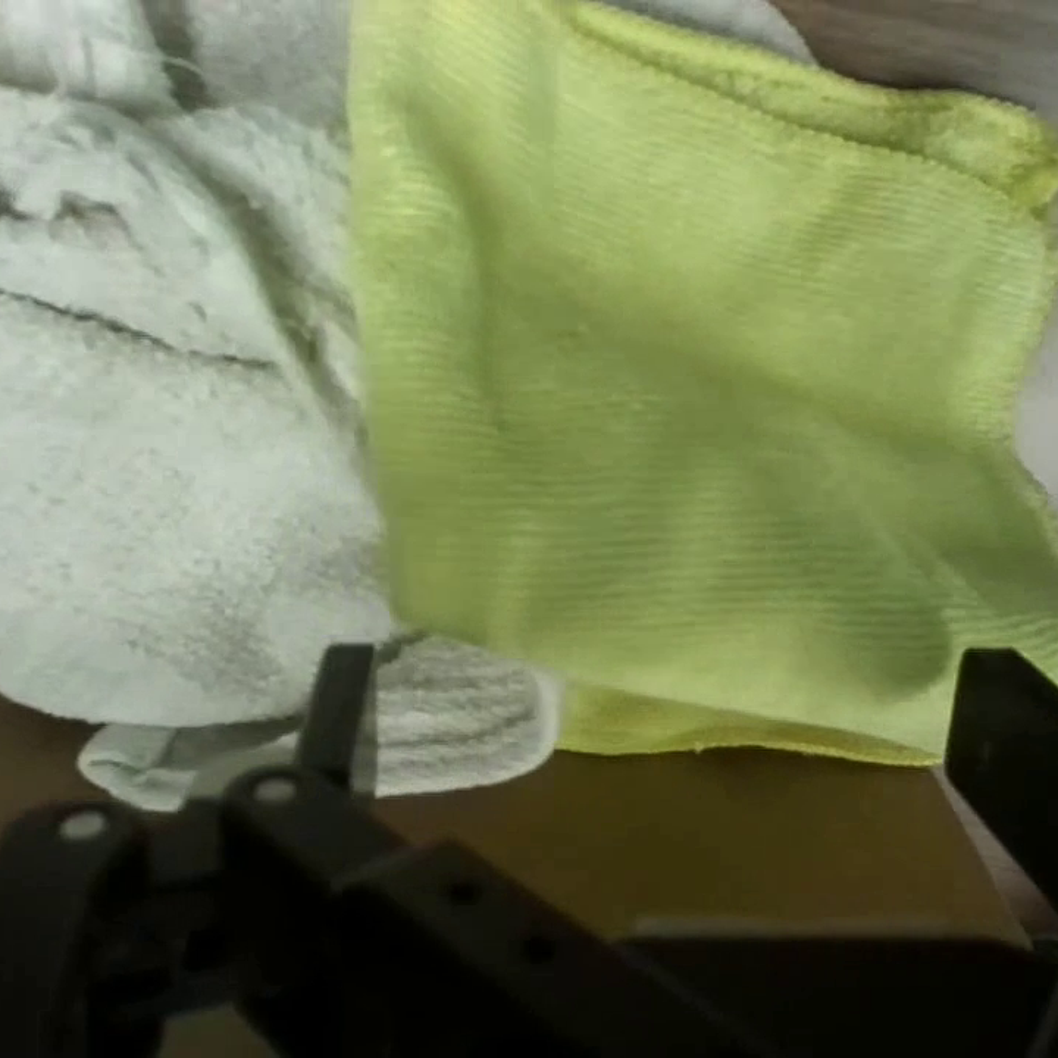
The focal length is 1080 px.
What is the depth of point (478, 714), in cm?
20.6
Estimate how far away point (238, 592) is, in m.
0.230
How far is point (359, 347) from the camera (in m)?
0.168
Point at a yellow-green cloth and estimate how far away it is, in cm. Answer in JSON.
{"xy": [711, 247], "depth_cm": 19.6}
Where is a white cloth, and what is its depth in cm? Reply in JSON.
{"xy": [19, 416], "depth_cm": 19.5}
